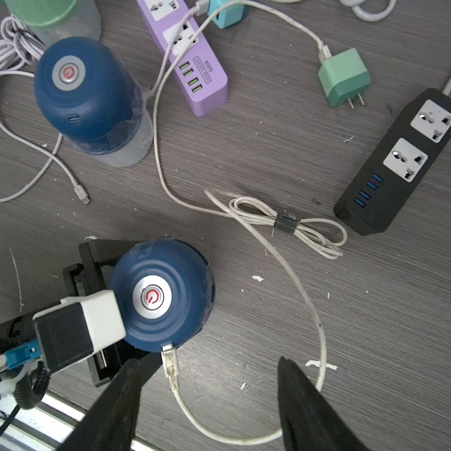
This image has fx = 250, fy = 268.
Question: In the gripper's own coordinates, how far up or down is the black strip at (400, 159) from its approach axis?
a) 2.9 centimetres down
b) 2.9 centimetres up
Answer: b

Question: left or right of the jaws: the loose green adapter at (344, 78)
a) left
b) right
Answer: b

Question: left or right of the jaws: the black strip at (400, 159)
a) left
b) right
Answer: b

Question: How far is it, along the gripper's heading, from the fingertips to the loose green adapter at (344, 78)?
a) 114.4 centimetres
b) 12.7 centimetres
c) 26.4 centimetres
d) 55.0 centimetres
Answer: c

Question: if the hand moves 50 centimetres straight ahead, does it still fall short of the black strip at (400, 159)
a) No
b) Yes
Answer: a

